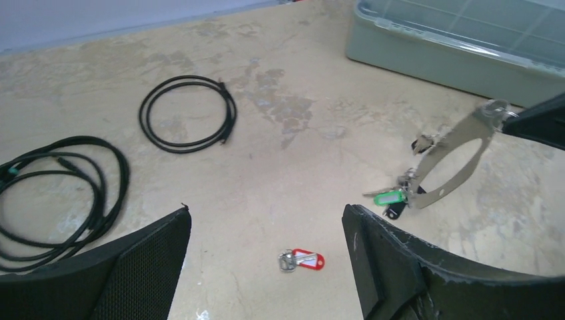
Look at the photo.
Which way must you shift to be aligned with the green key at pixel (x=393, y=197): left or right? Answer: Right.
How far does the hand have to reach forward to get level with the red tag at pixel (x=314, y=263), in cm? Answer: Approximately 7.8 cm.
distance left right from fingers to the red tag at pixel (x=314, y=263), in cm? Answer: Right 4.7 cm.
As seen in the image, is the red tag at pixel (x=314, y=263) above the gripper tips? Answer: No.
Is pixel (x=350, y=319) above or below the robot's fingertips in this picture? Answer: Below.
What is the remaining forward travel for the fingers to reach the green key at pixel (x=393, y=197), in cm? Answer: Approximately 17.1 cm.
